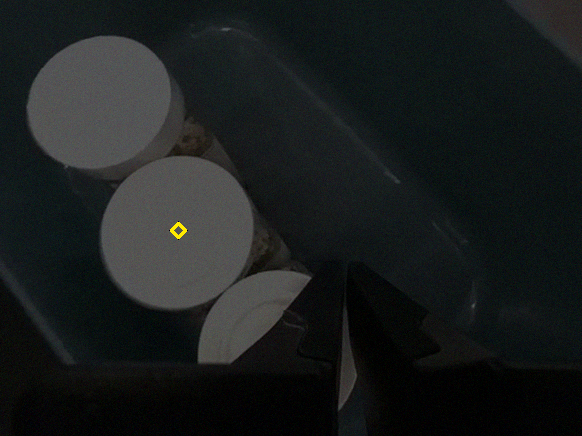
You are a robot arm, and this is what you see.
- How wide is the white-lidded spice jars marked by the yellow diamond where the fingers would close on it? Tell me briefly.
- Edge to edge, the white-lidded spice jars marked by the yellow diamond spans 0.046 meters.
